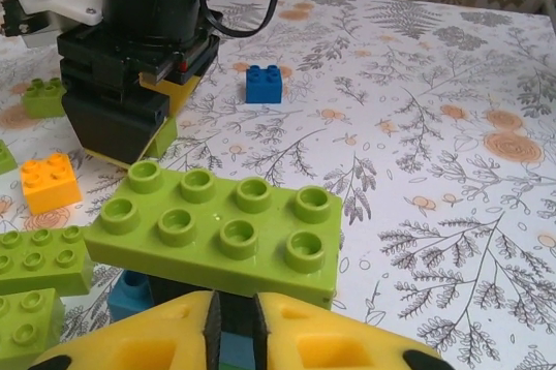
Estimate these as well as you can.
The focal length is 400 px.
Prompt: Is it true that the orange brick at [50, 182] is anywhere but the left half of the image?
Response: no

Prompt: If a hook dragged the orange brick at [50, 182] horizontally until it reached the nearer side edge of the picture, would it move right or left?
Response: left

